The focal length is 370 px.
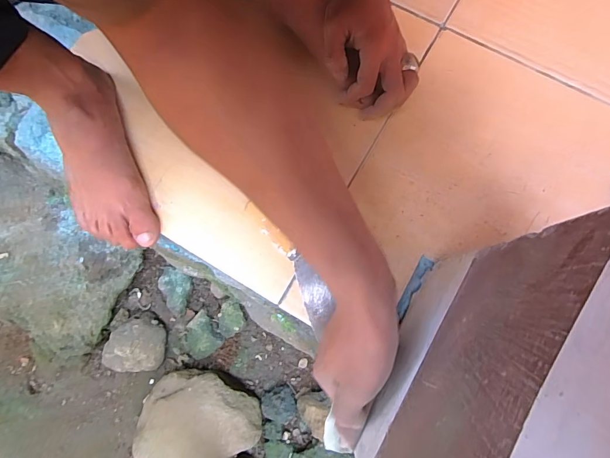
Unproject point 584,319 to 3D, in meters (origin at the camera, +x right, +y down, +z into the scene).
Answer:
(0.101, 0.033, 0.133)

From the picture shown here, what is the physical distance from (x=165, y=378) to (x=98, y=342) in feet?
0.562

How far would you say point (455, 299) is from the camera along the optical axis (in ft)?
0.896

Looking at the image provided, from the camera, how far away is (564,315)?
0.144m

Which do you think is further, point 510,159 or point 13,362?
point 13,362

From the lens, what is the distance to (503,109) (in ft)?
1.444

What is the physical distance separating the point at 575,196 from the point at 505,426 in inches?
14.65

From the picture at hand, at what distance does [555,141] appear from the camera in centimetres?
42.4

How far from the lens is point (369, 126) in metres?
0.433

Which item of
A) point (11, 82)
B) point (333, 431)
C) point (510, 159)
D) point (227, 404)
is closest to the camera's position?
point (11, 82)

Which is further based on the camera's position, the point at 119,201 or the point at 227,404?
the point at 227,404

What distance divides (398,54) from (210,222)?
0.905 ft

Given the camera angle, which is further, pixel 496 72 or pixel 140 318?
pixel 140 318

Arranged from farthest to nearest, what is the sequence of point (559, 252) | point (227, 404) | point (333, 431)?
point (227, 404), point (333, 431), point (559, 252)

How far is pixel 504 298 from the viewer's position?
20.1 cm

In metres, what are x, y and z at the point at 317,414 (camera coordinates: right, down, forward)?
(0.025, 0.363, 0.719)

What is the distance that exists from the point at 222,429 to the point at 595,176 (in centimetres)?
72.5

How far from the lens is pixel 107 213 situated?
1.312ft

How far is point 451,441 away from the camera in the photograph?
0.175m

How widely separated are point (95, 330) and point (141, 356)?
0.399 ft

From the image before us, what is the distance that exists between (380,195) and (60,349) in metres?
0.789

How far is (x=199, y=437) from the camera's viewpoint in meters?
0.707

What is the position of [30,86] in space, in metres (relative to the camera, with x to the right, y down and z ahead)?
(-0.240, -0.125, 0.321)
